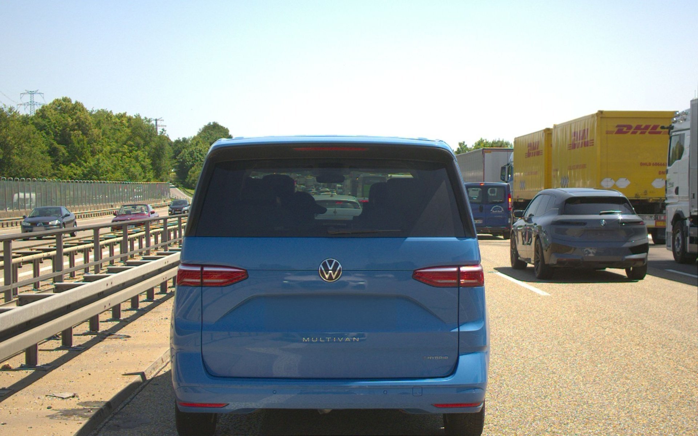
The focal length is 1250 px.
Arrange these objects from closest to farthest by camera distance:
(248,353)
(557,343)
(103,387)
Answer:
1. (248,353)
2. (103,387)
3. (557,343)

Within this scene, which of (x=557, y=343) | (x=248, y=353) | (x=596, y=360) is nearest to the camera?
(x=248, y=353)

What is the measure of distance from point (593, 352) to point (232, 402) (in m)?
6.42

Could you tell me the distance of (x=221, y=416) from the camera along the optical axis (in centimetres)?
682

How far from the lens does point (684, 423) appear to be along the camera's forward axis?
8.53 metres

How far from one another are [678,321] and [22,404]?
31.1ft

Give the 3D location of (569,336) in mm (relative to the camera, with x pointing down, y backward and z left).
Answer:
(1349, -13757, -2456)

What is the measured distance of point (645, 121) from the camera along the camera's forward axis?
37520 mm

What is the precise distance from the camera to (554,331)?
14.3m

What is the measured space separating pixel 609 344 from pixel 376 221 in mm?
6818

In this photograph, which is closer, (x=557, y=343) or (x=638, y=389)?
(x=638, y=389)

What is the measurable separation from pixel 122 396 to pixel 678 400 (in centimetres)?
417

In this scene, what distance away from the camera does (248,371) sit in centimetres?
688

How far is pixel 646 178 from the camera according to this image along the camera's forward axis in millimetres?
37546

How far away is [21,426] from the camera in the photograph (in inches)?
308

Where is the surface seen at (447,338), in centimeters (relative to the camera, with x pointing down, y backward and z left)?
(69, -689, -56)

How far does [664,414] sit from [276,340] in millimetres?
3367

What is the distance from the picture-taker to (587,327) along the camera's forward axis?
14.7 meters

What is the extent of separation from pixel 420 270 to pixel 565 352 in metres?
5.72

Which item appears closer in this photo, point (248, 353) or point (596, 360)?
point (248, 353)

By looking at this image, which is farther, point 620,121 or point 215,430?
point 620,121

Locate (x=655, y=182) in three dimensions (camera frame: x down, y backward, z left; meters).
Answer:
(-0.93, -37.53, -9.30)

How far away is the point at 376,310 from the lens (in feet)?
22.7
